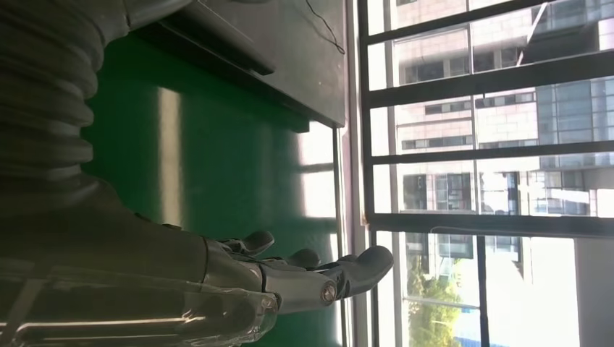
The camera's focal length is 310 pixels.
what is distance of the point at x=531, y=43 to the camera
2.55 m

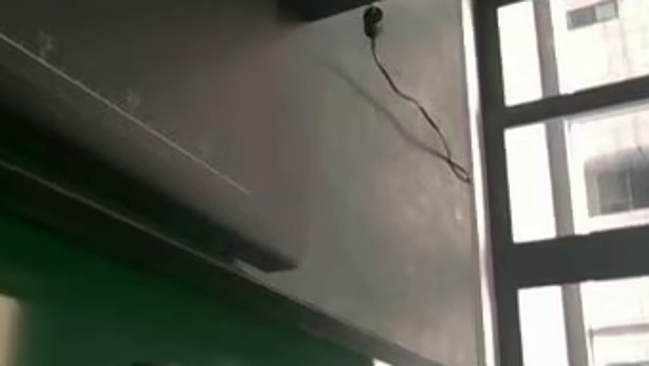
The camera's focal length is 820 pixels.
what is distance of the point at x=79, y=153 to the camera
0.31 m

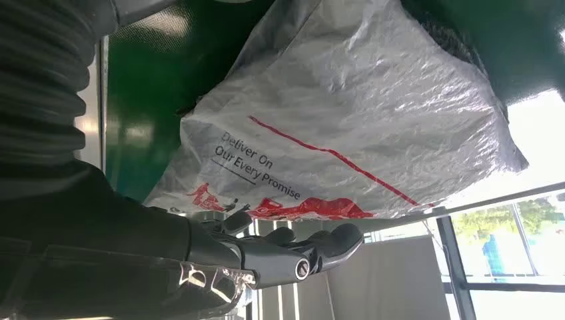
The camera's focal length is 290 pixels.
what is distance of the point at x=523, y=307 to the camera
2.22 m

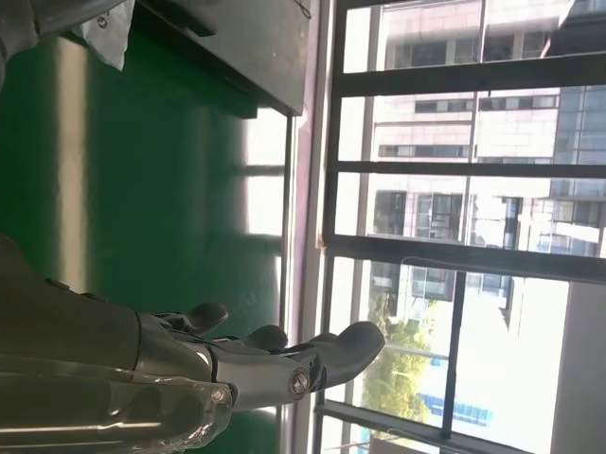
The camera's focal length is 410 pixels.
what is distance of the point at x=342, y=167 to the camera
3.15 m

